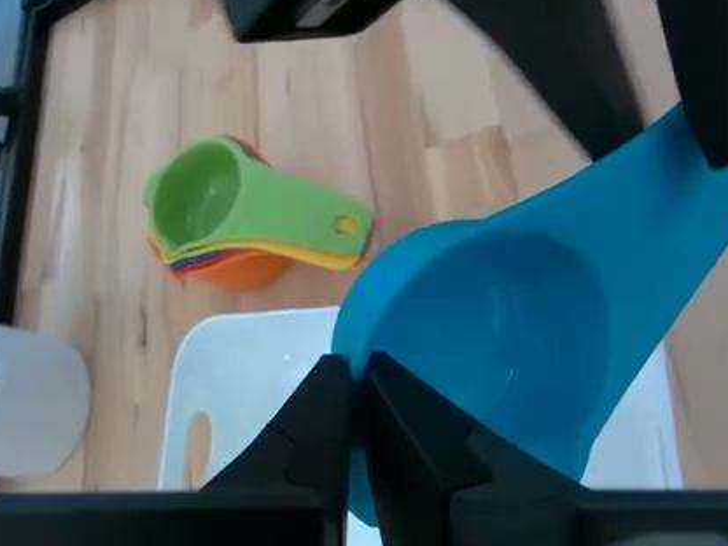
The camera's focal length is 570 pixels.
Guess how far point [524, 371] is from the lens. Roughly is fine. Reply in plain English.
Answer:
The camera is 14 centimeters from point [524, 371].
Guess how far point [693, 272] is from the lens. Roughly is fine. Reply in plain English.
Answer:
The camera is 14 centimeters from point [693, 272].
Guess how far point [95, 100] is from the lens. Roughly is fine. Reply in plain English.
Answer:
The camera is 51 centimeters from point [95, 100].
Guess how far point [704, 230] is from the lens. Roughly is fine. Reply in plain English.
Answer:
The camera is 13 centimeters from point [704, 230].
